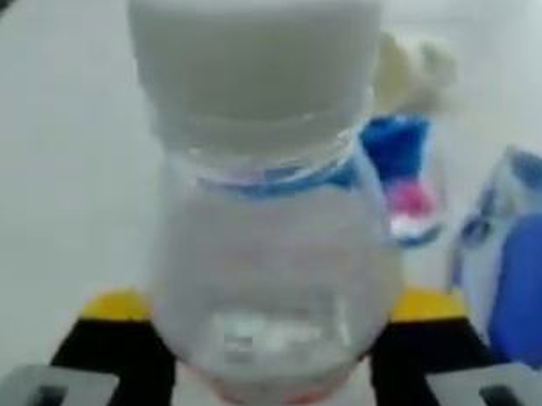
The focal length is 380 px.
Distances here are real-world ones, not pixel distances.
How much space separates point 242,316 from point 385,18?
1.489ft

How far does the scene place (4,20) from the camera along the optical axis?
0.441 meters

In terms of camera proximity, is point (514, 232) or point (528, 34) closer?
point (514, 232)

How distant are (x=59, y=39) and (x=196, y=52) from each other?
46.2cm

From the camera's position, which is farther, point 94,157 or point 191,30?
point 94,157

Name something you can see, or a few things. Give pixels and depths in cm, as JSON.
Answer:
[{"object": "bottle", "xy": [256, 219], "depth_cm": 6.4}, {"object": "table", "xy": [23, 157], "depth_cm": 25.9}]

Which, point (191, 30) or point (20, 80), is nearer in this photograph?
point (191, 30)

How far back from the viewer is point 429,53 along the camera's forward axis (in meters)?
0.260

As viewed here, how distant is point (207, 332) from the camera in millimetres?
75

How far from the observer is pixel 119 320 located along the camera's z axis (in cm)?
8.9

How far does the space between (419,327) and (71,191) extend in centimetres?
23.9

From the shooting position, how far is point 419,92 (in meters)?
0.275

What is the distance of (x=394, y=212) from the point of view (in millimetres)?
222

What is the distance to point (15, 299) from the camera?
18.6cm

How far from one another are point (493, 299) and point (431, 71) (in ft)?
0.592

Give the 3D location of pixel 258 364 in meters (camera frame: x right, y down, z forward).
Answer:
(-0.002, 0.035, 0.075)

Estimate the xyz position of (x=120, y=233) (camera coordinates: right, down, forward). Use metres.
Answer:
(-0.093, 0.022, 0.222)

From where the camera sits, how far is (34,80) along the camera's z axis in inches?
12.96
